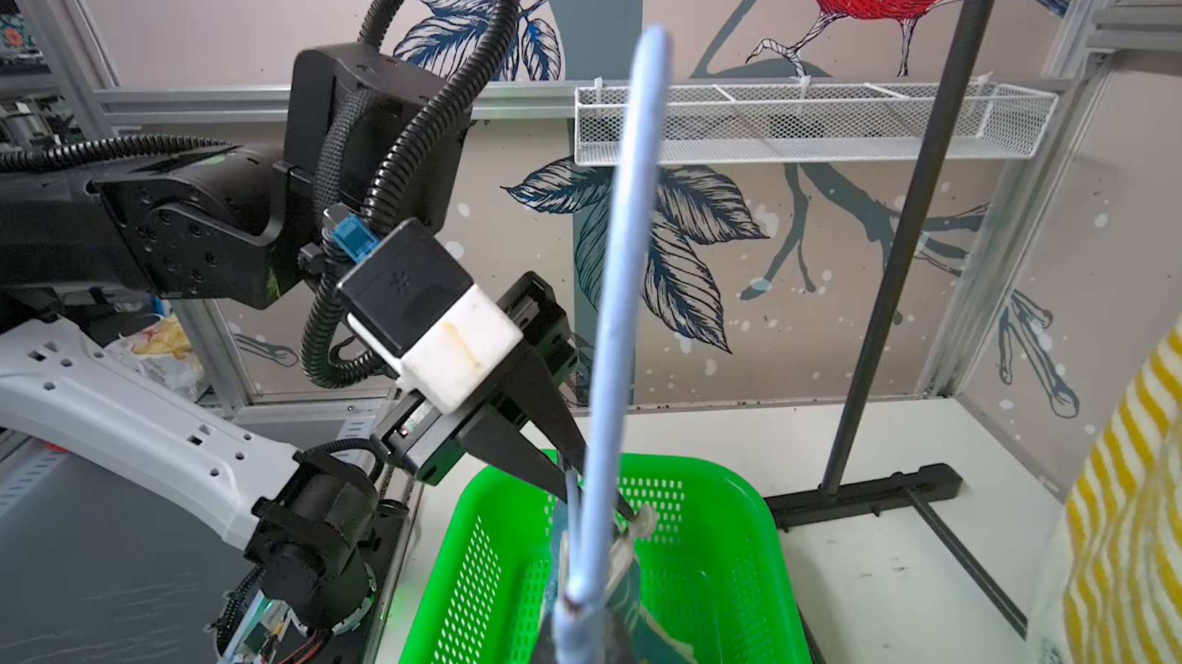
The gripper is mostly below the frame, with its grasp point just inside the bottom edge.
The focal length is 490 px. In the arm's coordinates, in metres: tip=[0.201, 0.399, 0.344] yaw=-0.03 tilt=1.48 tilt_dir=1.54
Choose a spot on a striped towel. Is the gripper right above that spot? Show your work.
Striped towel: at (1154, 638)
Where the gripper would land: (584, 635)
Error right in the image ~ 0.254 m
Error up in the image ~ 0.072 m
Image right, in the arm's axes = (cos(yaw), sin(yaw)) = (cos(-0.03), sin(-0.03)) = (1.000, -0.030)
Image up, in the arm's axes = (-sin(yaw), cos(yaw)) = (0.030, 1.000)
Move = error right * image right + error up * image up = 0.254 * (1.000, -0.030) + 0.072 * (0.030, 1.000) = (0.256, 0.064) m
Goal = tip + move = (0.201, 0.399) + (0.256, 0.064) = (0.457, 0.463) m
Distance to move = sqrt(0.256**2 + 0.064**2) = 0.264 m
Lined up (within 0.02 m)? 0.264 >= 0.02, so no
